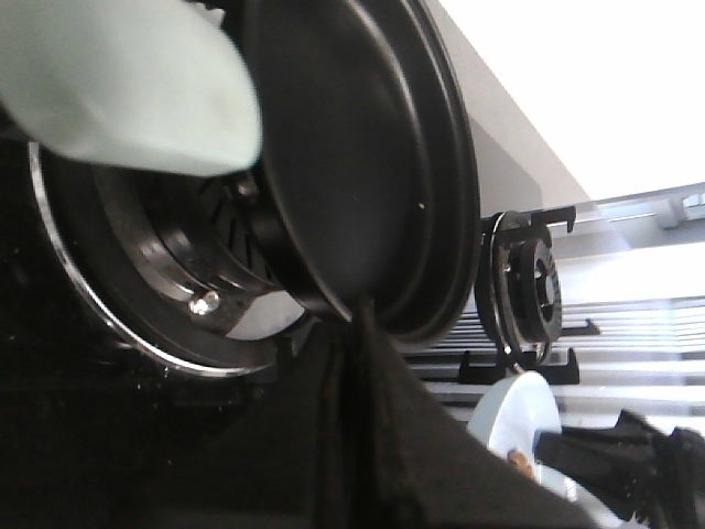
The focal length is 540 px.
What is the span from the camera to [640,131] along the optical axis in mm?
842

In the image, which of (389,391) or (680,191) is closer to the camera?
(389,391)

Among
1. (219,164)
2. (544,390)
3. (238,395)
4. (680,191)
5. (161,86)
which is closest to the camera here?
(161,86)

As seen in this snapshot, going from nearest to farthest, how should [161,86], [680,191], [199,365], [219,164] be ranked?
[161,86], [219,164], [199,365], [680,191]

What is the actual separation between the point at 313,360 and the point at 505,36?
58.9 cm

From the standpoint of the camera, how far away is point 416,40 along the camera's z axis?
26.0 centimetres

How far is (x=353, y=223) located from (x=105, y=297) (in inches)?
3.94

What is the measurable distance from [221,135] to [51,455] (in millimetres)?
134

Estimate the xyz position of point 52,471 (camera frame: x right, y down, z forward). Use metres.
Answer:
(-0.096, 0.073, 0.173)

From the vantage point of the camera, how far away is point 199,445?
0.21m

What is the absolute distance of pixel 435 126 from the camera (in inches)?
10.89

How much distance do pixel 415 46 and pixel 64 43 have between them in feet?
0.71

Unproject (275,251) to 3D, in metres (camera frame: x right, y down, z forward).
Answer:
(-0.023, 0.003, 0.158)

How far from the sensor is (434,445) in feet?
0.24

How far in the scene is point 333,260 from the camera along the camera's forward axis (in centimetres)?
21.2

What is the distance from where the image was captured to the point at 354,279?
0.22 metres

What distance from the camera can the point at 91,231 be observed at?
180mm

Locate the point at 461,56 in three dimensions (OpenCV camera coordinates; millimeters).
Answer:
(116, -198, 586)

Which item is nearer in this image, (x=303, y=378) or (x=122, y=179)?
(x=303, y=378)

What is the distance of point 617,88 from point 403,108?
557mm

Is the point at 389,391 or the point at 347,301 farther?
the point at 347,301

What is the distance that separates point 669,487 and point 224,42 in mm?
411

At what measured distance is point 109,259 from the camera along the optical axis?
18.3cm
